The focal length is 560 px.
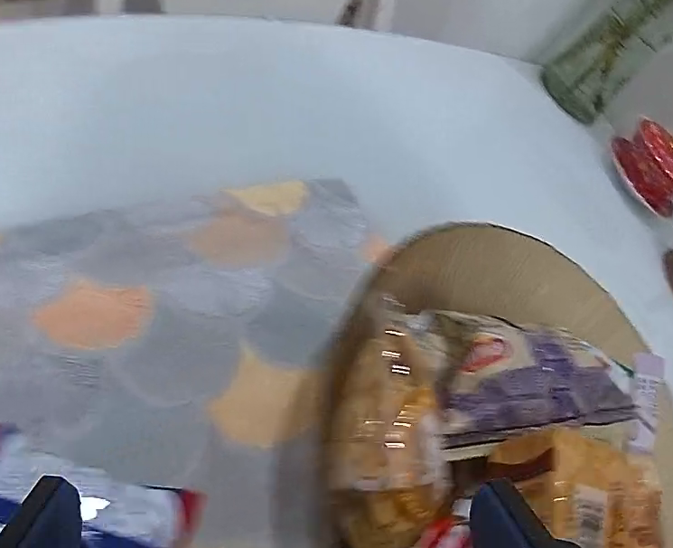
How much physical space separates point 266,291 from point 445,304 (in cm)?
9.4

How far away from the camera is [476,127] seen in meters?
0.51

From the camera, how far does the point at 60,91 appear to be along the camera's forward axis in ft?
1.05

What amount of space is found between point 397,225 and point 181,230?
0.498 ft

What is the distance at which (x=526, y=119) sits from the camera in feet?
1.88

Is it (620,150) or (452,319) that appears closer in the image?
(452,319)

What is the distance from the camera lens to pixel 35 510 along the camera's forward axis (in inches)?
3.27

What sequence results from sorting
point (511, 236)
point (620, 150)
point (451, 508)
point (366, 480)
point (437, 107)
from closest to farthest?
1. point (366, 480)
2. point (451, 508)
3. point (511, 236)
4. point (437, 107)
5. point (620, 150)

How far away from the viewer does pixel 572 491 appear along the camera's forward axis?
179 mm

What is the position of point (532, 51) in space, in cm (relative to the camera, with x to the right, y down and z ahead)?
(26.1, -29.4, 65.7)

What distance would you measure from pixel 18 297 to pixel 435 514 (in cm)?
21.2

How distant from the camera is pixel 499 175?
0.48m

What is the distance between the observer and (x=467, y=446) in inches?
8.01

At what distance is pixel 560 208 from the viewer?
1.663 ft

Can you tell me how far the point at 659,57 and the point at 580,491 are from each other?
677mm

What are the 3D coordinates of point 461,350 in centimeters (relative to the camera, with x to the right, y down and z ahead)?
(5.3, 3.1, 23.0)

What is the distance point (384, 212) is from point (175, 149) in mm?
146

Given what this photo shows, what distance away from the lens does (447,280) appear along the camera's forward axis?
0.907ft

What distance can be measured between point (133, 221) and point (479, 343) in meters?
0.19

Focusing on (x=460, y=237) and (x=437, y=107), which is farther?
(x=437, y=107)

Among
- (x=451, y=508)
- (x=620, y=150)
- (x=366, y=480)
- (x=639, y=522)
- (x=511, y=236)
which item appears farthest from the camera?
(x=620, y=150)

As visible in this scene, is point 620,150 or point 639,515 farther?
point 620,150

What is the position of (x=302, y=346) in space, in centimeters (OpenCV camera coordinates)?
(-1.8, 3.7, 28.5)
